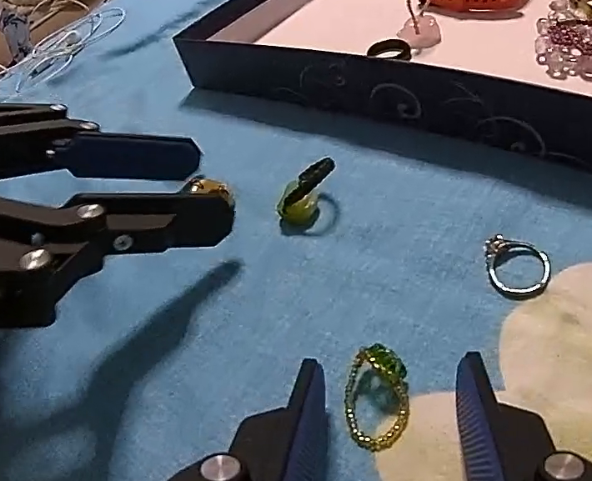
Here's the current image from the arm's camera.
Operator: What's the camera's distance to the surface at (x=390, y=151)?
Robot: The camera is 7.6 inches from the surface at (x=390, y=151).
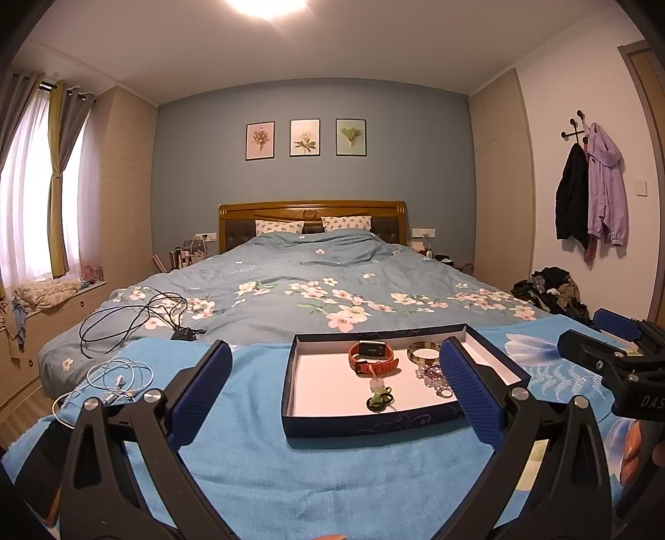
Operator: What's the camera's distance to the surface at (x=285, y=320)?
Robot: The camera is 24.7 inches from the surface at (x=285, y=320).
